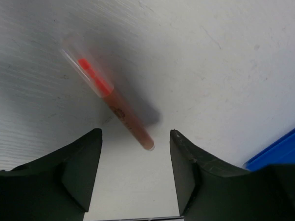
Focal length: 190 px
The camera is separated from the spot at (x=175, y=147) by 11.7 cm.
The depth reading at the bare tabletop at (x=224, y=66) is 14.4 cm.
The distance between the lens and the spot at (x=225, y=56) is 13.8 cm.
